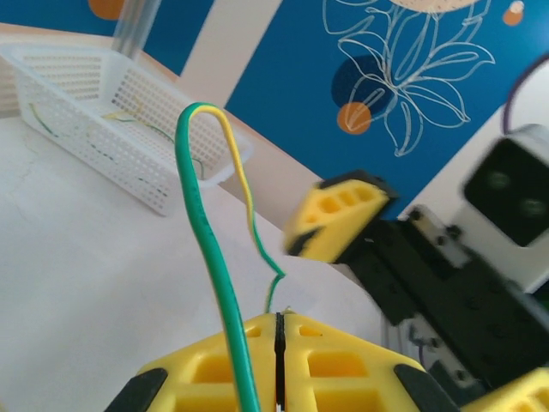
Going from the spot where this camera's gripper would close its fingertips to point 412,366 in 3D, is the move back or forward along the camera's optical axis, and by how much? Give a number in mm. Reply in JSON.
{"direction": "back", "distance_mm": 30}

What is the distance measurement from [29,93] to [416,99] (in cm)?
60.8

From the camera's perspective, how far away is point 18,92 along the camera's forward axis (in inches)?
18.54

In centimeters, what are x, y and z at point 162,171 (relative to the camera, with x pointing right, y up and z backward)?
(-15.2, 4.6, -45.6)

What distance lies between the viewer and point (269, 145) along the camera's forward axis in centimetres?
69.2

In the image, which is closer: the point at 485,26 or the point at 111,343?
the point at 111,343

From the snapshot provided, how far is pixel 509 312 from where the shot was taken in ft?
0.522

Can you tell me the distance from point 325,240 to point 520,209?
91 millimetres

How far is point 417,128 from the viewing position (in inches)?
24.05

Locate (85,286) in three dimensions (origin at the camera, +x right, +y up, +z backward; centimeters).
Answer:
(-20.9, -8.9, -36.9)

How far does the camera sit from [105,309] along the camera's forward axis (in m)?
0.362

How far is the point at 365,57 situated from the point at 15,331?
0.617 m

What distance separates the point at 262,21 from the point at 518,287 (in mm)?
603

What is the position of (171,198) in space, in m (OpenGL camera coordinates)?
(-0.151, 0.010, -0.492)

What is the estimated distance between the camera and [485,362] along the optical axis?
165mm

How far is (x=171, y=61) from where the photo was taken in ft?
2.239

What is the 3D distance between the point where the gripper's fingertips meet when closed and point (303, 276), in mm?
527

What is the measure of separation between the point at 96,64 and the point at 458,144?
2.234 ft

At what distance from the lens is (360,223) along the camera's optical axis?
19.3 centimetres

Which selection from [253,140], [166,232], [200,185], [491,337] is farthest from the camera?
[253,140]

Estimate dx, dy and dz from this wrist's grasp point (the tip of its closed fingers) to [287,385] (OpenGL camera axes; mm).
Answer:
(1, 3, 34)

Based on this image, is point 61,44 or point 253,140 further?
point 253,140

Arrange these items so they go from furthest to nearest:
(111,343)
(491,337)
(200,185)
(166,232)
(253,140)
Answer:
(253,140)
(166,232)
(200,185)
(111,343)
(491,337)

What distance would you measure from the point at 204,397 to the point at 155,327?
1.169ft

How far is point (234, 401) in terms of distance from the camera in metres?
0.059

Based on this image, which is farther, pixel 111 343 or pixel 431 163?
pixel 431 163

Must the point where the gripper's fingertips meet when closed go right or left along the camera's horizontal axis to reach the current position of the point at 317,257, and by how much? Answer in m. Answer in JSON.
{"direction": "right", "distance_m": 0.023}
